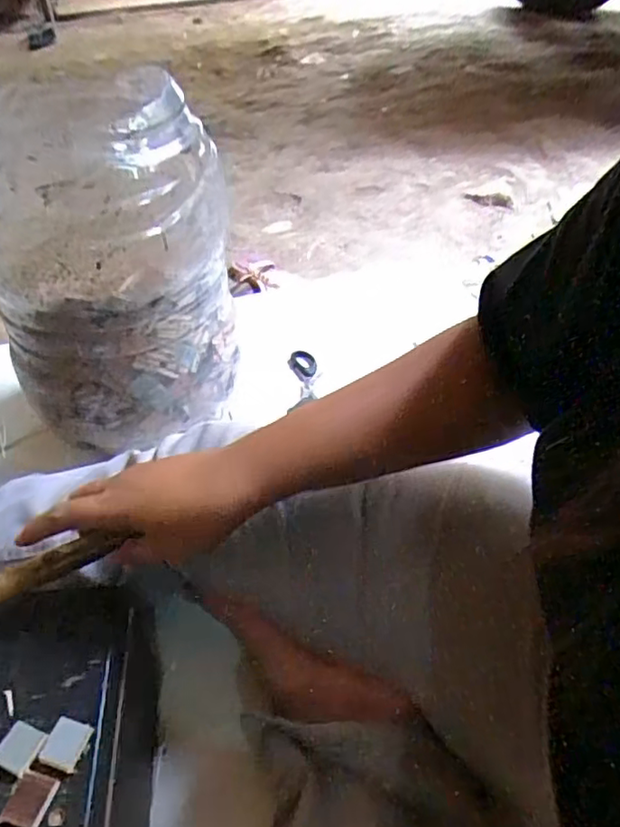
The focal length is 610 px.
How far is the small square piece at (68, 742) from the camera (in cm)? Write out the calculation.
Edges: (78, 721), (53, 770)
True span ≈ 3.0 cm
Apparent span = sqrt((78 - 53)^2 + (770 - 721)^2) = 55 px
Depth = focal length * true span / apparent span = 610 * 3.0 / 55 = 33.3 cm
